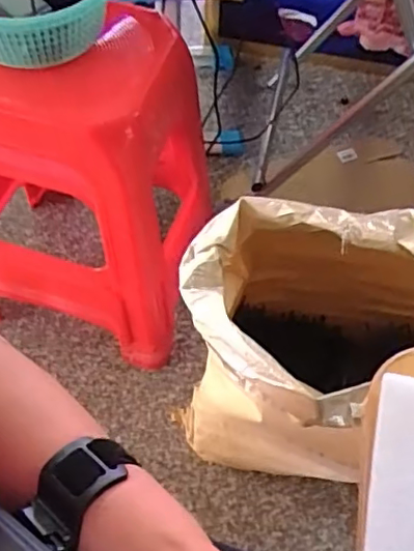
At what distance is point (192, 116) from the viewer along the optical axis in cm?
107.6

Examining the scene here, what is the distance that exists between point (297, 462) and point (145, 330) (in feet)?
1.185

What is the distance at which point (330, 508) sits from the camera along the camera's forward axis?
1051 mm

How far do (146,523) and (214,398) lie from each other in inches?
25.51

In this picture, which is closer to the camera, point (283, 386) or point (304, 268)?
point (283, 386)

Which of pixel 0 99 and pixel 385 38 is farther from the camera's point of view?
pixel 385 38

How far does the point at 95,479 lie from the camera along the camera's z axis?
0.301 meters

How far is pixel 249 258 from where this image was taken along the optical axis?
3.226ft

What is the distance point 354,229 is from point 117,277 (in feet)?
1.383

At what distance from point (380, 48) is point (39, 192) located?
90.2 cm

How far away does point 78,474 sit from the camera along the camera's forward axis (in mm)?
306

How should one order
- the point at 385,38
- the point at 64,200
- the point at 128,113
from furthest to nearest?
the point at 385,38 > the point at 64,200 > the point at 128,113

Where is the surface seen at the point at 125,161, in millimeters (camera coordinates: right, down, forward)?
(-110, -152, 857)

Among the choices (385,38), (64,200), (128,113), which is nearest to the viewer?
(128,113)

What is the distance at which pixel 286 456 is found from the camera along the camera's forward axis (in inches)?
36.88

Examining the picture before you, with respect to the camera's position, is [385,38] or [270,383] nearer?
[270,383]

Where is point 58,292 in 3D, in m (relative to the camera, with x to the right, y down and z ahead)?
(-0.261, 0.031, 1.099)

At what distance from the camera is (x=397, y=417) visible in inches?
14.45

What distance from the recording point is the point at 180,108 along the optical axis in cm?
106.6

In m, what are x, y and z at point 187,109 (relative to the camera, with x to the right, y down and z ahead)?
(-0.033, -0.274, 1.069)

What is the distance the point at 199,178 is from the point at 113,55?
340mm

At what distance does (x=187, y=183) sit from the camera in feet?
3.850

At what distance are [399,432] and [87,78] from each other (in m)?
0.648
